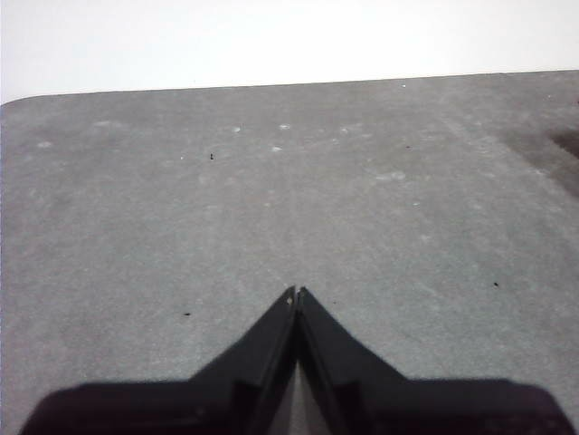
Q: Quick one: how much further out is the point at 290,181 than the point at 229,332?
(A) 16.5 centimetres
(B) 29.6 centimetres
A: A
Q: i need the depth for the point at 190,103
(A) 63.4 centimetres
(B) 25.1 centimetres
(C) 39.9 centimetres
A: A
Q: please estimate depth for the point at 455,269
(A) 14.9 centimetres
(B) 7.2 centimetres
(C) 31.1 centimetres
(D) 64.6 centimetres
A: C
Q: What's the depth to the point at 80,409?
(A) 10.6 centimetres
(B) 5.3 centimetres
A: B
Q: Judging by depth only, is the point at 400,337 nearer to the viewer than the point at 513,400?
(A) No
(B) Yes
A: A
